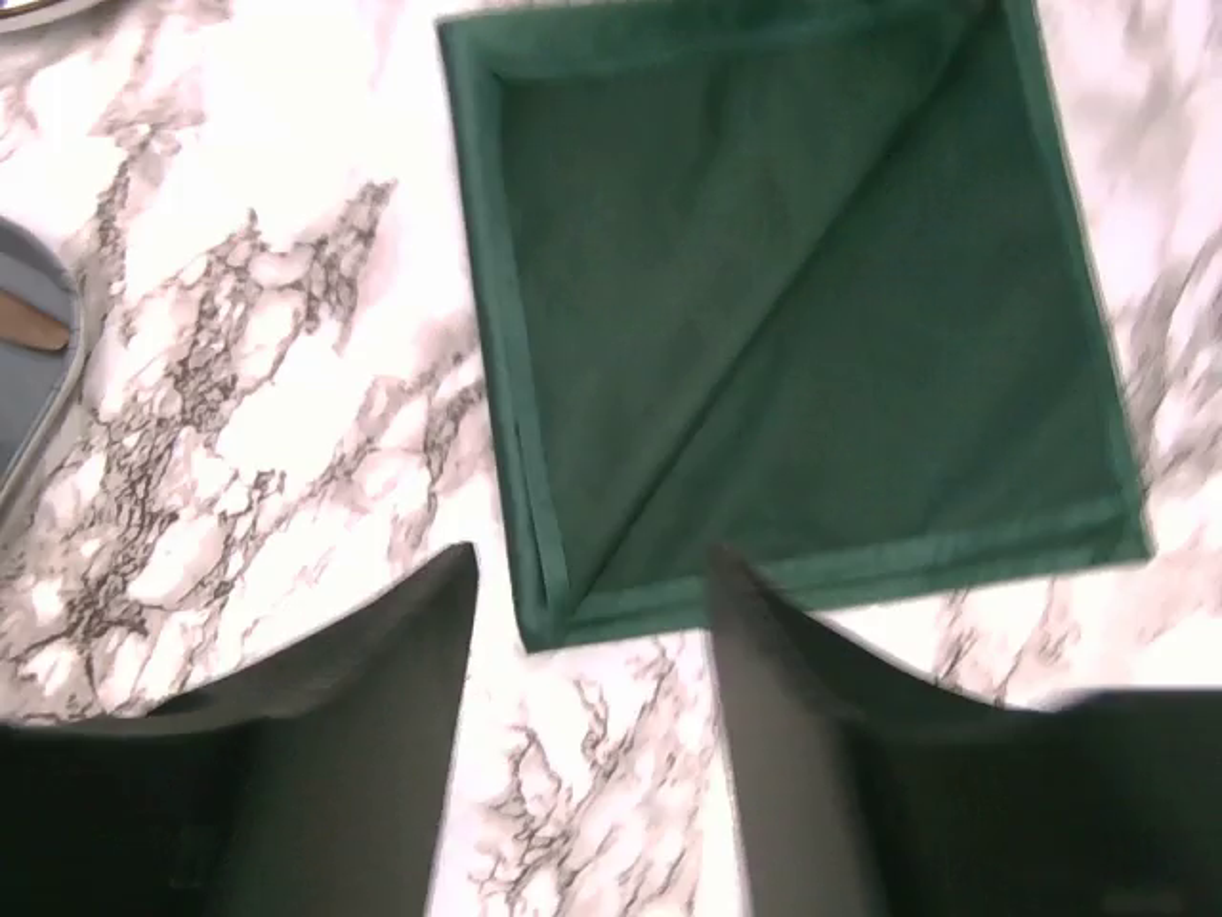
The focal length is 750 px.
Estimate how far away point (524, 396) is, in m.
0.278
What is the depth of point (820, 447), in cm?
28.0
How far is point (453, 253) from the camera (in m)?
0.291
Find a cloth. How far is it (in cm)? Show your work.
Pixel: (791, 325)
Edges: (482, 336), (1086, 255)
Apparent size = √((1086 - 482)² + (336 - 255)²) = 609 px
True size ≈ 24.0 cm
Distance = focal length × true size / apparent size = 750 × 24.0 / 609 = 29.6 cm
